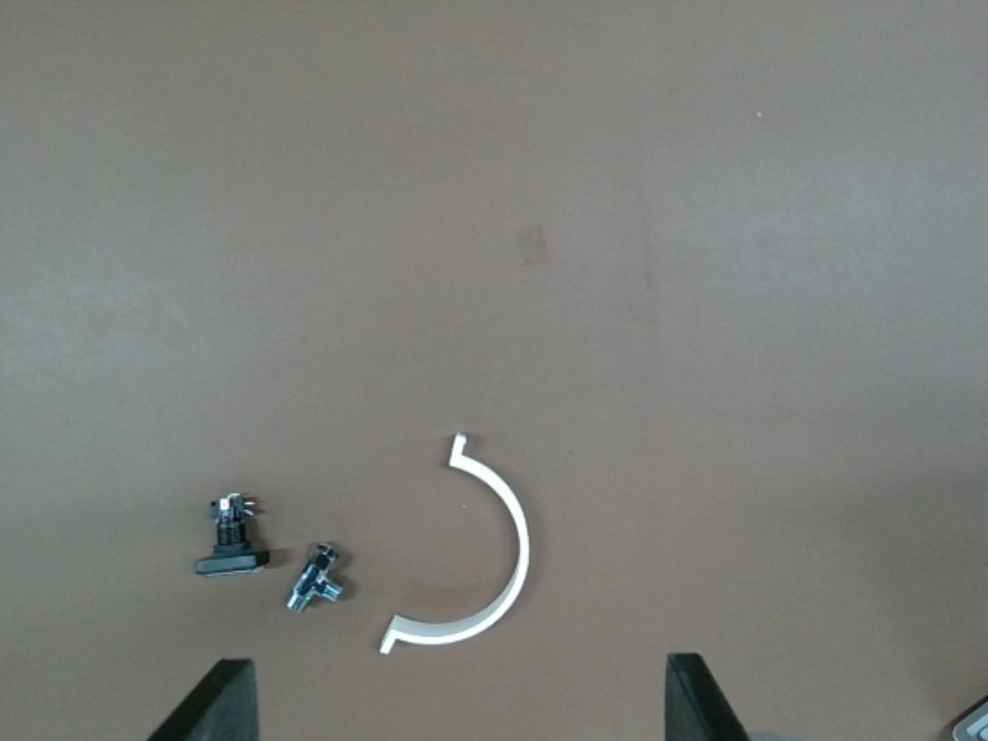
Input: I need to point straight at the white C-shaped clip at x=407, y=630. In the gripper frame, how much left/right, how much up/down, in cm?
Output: 7.5 cm to the left / 16.0 cm down.
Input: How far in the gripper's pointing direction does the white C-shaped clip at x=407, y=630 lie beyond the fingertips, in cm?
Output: 40.8 cm.
